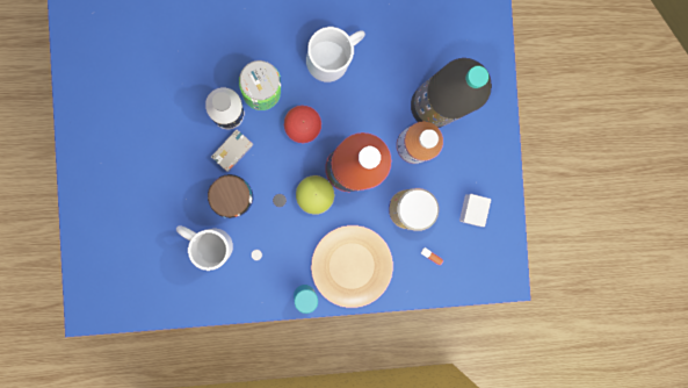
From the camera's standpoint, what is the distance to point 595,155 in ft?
7.082

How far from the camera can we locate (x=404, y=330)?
6.875 ft

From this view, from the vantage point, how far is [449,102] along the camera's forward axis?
1.120 metres

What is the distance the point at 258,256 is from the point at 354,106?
332 millimetres

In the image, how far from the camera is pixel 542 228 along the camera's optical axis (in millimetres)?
2139

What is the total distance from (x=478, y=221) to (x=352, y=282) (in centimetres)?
26.2

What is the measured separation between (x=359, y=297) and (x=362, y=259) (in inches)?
2.80

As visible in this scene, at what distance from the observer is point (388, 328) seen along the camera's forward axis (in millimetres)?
2091

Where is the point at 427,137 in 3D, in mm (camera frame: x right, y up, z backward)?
(142, 96, -1219)

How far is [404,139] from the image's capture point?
4.156ft

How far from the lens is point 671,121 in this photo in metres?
2.183

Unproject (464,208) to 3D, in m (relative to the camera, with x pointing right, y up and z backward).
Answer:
(0.227, -0.027, -1.346)

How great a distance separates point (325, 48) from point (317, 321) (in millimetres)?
972

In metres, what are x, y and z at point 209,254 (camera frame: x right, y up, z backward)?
(-0.246, -0.111, -1.315)

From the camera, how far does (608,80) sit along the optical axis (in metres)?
2.166

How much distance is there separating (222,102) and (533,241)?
1.262 m

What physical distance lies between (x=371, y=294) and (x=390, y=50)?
460 mm

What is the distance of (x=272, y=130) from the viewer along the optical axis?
1333 mm
